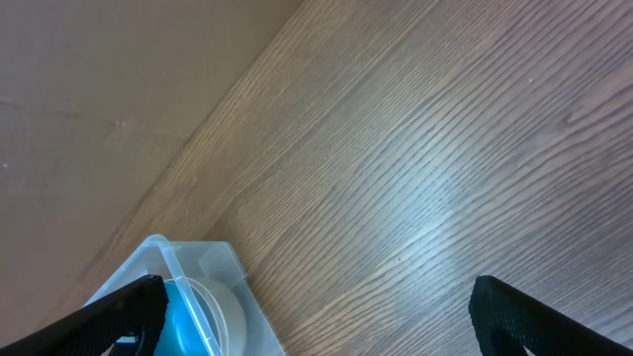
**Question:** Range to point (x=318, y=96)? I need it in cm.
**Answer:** 47.1 cm

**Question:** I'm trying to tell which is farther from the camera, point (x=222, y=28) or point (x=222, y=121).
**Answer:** point (x=222, y=121)

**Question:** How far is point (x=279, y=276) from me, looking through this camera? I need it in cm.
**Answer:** 48.1 cm

